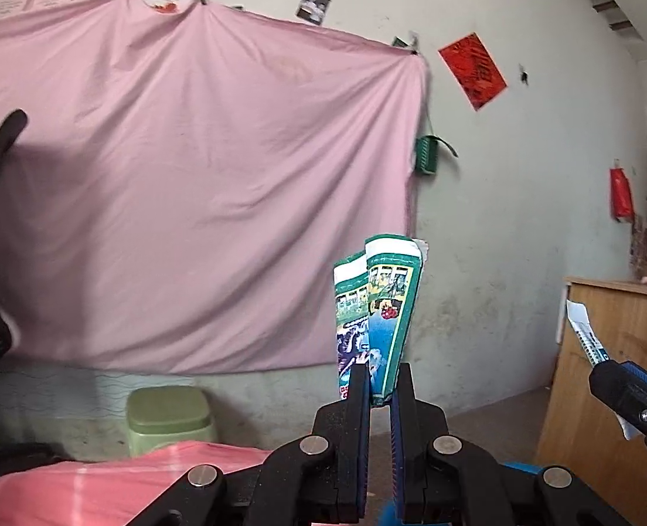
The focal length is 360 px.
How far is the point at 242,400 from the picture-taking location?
110.4cm

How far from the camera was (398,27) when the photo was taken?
1.231 meters

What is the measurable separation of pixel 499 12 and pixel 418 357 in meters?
1.890

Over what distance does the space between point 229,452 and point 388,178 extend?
101.5 centimetres

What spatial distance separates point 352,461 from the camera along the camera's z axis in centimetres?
7.0

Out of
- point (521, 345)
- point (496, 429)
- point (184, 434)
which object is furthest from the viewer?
point (521, 345)

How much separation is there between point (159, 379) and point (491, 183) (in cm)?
152.4

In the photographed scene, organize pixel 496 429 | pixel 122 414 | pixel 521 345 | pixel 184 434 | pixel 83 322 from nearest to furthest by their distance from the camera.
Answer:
1. pixel 184 434
2. pixel 83 322
3. pixel 122 414
4. pixel 496 429
5. pixel 521 345

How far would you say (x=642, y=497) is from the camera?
1.223ft

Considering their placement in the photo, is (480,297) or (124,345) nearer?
(124,345)

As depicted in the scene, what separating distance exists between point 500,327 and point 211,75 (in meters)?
1.597

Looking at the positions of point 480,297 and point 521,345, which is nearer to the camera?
point 480,297

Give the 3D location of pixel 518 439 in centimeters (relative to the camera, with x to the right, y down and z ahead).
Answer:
(80.6, 74.9, 122.9)

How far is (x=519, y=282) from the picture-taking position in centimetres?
158.8

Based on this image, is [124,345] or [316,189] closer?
[124,345]

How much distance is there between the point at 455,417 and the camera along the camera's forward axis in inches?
57.58

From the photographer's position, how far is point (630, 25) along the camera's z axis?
1.976 meters

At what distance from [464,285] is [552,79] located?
1484 millimetres

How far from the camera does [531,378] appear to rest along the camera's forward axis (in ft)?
5.608

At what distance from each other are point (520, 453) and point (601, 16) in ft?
12.635

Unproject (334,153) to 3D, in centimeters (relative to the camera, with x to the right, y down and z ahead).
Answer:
(2.9, -35.2, 112.6)

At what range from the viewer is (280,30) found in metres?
1.025

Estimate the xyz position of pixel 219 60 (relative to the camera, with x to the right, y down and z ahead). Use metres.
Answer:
(-0.344, -0.630, 0.968)
